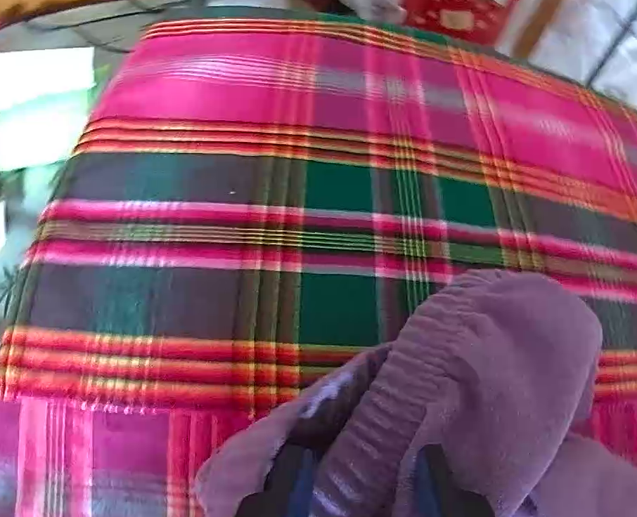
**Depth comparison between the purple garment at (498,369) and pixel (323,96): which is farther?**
Pixel (323,96) is the farther one.

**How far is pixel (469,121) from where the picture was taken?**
I'd say 301mm.

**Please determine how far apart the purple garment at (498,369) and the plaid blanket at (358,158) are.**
About 169mm apart.

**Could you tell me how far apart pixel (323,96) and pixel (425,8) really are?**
849mm

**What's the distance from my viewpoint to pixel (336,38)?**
About 332mm from the camera.

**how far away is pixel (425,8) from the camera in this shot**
About 921mm.

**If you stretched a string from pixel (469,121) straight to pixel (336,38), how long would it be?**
It comes to 130mm.

